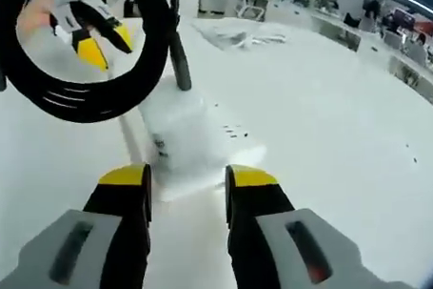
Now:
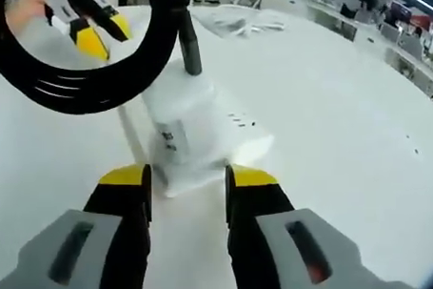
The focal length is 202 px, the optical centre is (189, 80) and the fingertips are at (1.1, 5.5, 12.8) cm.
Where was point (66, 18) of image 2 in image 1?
[69, 28]
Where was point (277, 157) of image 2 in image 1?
[271, 165]
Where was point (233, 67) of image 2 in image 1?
[232, 79]
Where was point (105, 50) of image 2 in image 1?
[104, 60]
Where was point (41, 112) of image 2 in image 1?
[47, 119]
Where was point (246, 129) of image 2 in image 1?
[238, 139]
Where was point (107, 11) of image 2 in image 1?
[110, 22]
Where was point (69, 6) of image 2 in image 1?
[73, 16]
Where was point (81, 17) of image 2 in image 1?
[83, 28]
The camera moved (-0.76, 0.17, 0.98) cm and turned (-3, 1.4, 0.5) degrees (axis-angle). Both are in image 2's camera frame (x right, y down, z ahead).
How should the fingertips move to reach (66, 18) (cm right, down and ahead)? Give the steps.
In image 1: (69, 28)
Lens distortion: too large to triangulate
Depth by eye ≈ 21.3 cm
Right of the camera ≈ -15.7 cm
Down from the camera ≈ -7.8 cm
From the fingertips = (right, down, depth) - fingertips = (-15.7, -7.8, 21.3) - (1.1, 5.5, 12.8) = (-16.8, -13.3, 8.5) cm
Between the fingers? no
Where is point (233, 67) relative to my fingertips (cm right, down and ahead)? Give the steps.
In image 1: (232, 79)
Lens distortion: small
Corrected for the turn = (232, 79) rotated by (3, -1.4, -0.5) degrees = (227, 68)
Shift in x = 227 - 233 = -6 px, too small to triangulate
Depth by eye ≈ 29.7 cm
Right of the camera = (x - centre x) · depth / focal length = (233 - 189) · 29.7 / 202 = 6.5 cm
Down from the camera = (y - centre y) · depth / focal length = (67 - 80) · 29.7 / 202 = -1.9 cm
From the fingertips = (right, down, depth) - fingertips = (6.5, -1.9, 29.7) - (1.1, 5.5, 12.8) = (5.4, -7.4, 16.9) cm
Between the fingers? no
